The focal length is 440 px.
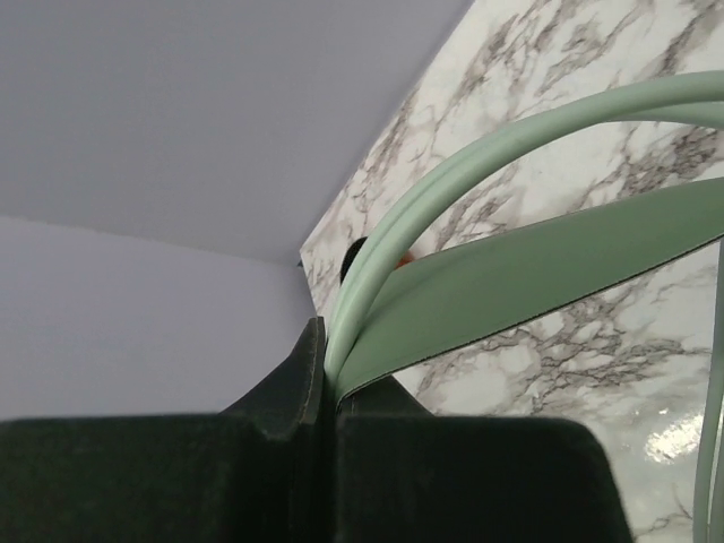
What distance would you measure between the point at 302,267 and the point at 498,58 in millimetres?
446

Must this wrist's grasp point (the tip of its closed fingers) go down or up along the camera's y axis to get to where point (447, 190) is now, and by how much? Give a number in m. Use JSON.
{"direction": "up", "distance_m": 0.038}

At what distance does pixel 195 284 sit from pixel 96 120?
0.233 m

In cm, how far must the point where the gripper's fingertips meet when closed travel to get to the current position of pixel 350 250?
35.1

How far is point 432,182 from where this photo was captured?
0.329 ft

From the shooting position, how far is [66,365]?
1.472 feet

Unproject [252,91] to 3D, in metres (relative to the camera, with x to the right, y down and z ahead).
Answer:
(-0.128, -0.212, 0.503)

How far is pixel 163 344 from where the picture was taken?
525 mm

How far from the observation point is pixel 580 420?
328mm

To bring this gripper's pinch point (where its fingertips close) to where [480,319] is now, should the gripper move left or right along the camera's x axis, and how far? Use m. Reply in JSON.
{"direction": "right", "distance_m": 0.030}

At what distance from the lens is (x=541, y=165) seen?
38.9cm

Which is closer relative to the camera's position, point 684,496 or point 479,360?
point 684,496

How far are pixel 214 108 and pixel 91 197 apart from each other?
19.4cm

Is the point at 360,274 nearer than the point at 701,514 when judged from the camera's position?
Yes

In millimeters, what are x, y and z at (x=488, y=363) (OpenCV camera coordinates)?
(112, 79, 402)

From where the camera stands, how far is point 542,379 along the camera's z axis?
1.173 ft

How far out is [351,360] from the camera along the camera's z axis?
0.317 ft

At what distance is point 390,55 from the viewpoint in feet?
1.706

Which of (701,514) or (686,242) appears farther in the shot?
(701,514)

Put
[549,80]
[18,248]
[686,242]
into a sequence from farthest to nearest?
1. [18,248]
2. [549,80]
3. [686,242]

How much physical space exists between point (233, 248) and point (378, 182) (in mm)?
255

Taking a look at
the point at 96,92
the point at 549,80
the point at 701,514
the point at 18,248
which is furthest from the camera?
the point at 18,248

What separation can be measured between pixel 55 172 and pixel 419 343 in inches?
22.20

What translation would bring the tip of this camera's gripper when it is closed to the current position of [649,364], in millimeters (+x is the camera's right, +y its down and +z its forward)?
(200, 41, 149)

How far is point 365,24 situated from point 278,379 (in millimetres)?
490

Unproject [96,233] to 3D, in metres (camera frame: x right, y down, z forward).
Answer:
(-0.352, -0.057, 0.576)

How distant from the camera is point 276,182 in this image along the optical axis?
0.612 meters
